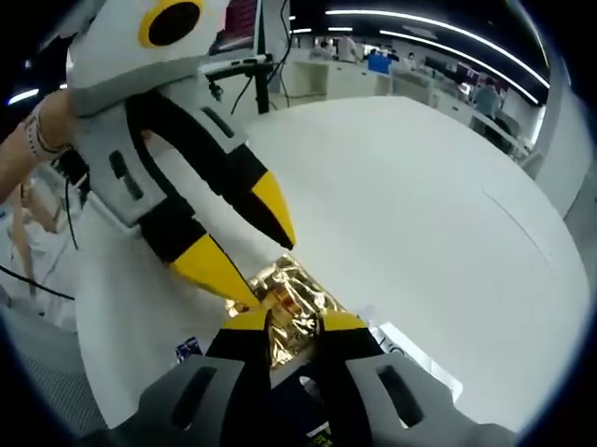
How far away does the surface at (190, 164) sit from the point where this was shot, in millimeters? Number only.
107
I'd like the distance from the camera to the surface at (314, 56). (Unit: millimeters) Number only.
2559
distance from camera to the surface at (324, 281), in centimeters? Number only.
14.0
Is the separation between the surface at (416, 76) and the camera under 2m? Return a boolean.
true
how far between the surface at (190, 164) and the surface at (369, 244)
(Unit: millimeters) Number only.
150
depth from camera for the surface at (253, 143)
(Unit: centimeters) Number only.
28.3
